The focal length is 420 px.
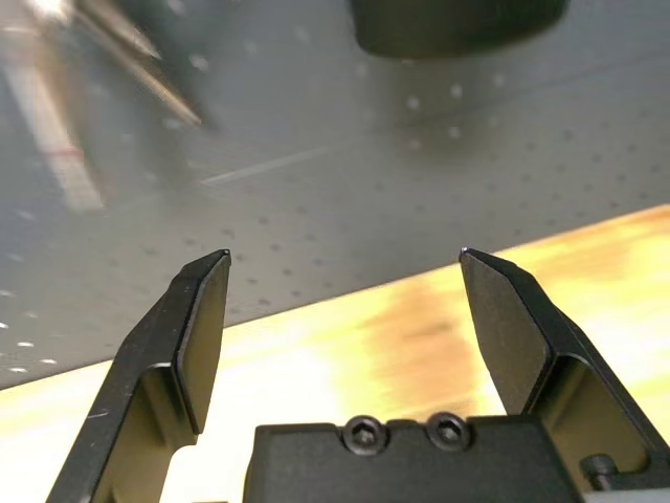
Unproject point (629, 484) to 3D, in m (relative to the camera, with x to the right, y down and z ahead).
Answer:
(0.044, 0.034, 0.060)

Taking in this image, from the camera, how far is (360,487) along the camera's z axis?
5.5 cm

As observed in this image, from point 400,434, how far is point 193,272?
67 millimetres

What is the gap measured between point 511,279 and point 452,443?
5.2 centimetres

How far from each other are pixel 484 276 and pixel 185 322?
0.255 ft

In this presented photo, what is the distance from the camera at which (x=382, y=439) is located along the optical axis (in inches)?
2.39

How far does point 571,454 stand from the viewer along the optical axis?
83mm

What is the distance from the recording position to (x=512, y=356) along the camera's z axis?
9.8 cm

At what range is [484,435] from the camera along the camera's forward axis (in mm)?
62

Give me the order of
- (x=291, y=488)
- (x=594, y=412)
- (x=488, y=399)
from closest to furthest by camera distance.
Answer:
1. (x=291, y=488)
2. (x=594, y=412)
3. (x=488, y=399)

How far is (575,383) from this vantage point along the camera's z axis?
81mm

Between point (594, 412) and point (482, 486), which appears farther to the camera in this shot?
point (594, 412)

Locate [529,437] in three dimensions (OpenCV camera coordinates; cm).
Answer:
(2.9, 2.8, 6.1)

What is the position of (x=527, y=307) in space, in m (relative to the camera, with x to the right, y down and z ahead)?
(0.043, 0.012, 0.092)

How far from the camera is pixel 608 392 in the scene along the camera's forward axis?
0.238 feet

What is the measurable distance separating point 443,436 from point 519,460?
0.036ft

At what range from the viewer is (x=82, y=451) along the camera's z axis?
0.06 metres

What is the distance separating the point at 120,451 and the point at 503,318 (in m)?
0.09

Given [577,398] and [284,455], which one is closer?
[284,455]

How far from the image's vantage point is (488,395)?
0.23 metres

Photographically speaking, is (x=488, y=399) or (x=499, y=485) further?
(x=488, y=399)

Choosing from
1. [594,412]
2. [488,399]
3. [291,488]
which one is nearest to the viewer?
[291,488]
